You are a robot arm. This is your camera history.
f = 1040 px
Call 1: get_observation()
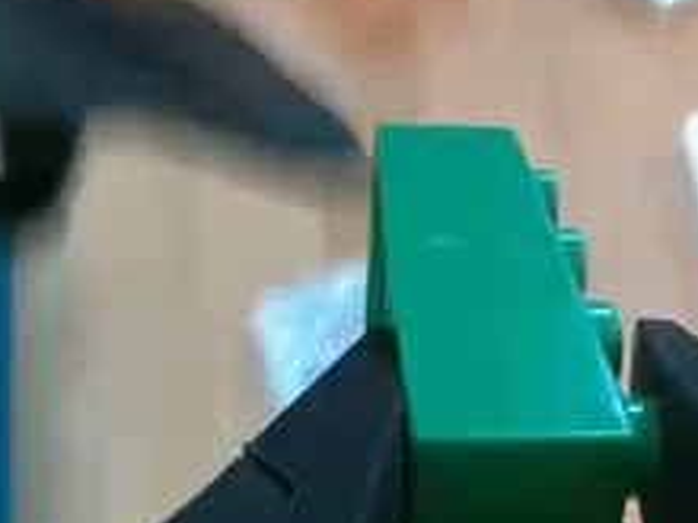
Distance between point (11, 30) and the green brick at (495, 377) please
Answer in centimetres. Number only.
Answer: 8.6
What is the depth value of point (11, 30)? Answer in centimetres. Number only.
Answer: 13.9
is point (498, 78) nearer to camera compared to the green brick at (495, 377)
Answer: No
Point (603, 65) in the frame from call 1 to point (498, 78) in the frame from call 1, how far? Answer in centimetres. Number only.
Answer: 4.2
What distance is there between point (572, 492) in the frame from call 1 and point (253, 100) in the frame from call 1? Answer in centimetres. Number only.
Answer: 7.2
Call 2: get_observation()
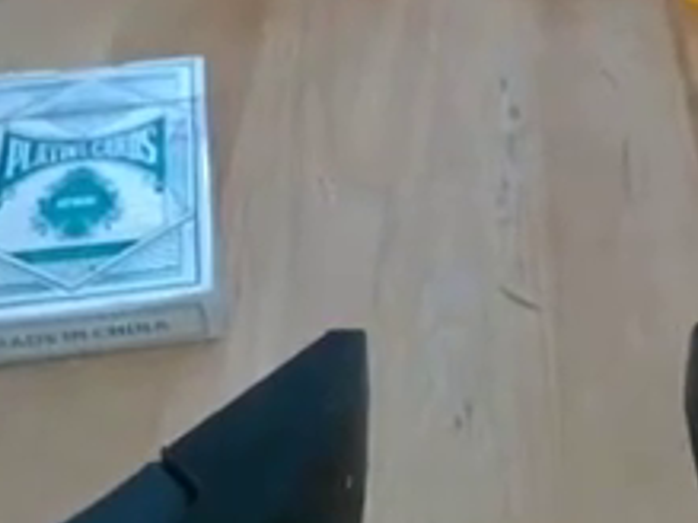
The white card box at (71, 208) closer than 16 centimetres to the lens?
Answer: No
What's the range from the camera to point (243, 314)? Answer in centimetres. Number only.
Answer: 26.7
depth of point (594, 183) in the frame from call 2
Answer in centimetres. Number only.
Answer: 29.6
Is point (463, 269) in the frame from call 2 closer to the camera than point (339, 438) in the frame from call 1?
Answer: No
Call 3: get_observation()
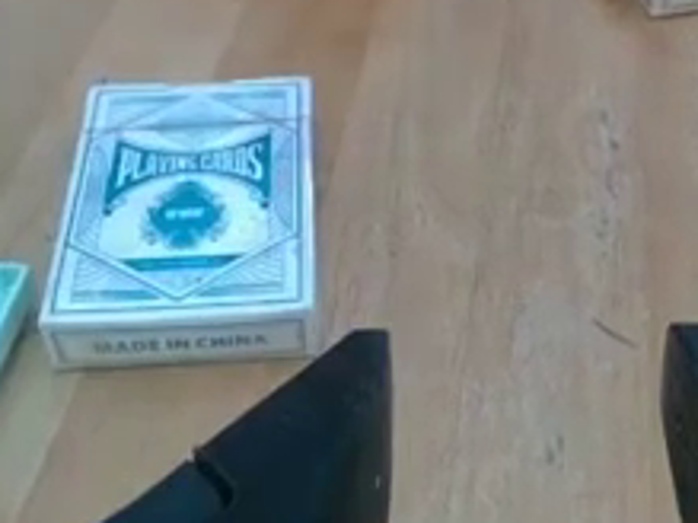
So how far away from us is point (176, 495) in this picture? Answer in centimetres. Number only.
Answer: 7.1
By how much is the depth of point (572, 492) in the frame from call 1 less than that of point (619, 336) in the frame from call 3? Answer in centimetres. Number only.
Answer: 17.9
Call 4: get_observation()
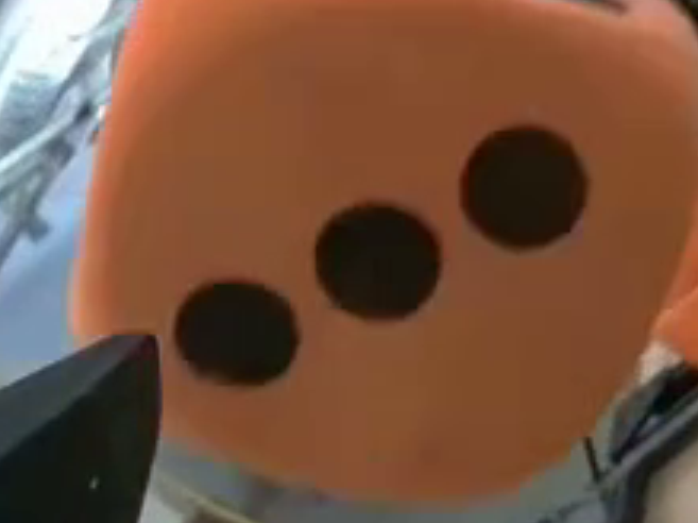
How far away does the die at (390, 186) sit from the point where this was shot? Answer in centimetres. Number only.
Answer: 13.2
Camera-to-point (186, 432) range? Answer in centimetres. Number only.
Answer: 15.1
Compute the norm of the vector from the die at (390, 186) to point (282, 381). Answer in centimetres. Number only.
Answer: 3.3
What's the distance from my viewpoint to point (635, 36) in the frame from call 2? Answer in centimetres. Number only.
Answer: 34.1
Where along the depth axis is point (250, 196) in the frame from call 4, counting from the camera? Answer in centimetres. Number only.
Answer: 13.3
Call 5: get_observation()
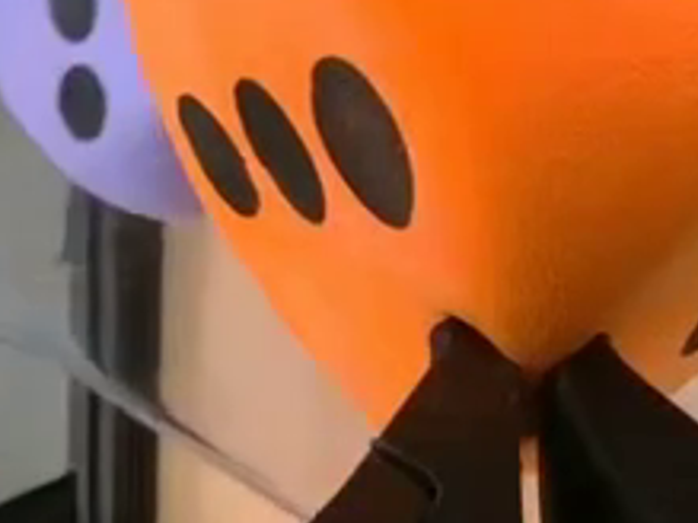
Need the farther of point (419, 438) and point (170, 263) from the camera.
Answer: point (170, 263)
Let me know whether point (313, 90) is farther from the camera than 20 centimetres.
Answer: No
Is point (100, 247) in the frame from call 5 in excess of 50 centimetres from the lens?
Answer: No
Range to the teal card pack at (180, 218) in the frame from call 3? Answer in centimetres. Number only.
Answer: 27.2
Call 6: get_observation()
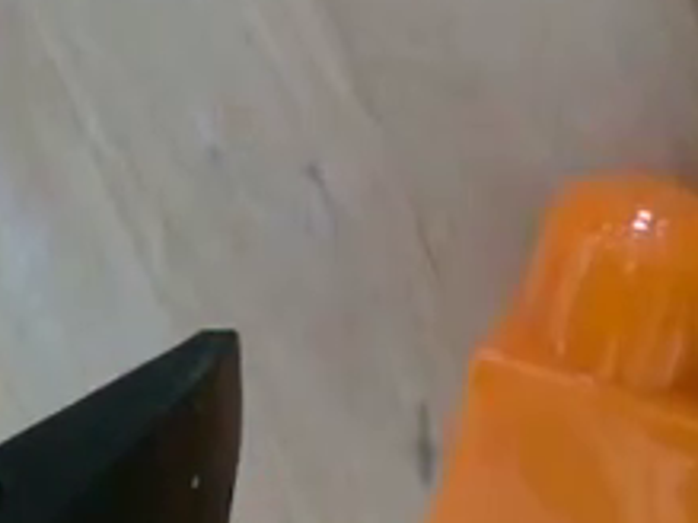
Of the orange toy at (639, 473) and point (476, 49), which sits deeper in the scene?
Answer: point (476, 49)
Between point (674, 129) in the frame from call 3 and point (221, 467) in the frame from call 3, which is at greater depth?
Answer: point (674, 129) in the frame from call 3
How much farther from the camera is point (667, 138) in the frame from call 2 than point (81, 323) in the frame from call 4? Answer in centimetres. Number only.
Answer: 16.3
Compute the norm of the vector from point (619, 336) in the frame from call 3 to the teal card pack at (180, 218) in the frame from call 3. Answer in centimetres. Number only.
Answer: 11.8
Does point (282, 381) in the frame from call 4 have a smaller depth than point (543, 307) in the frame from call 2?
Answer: Yes
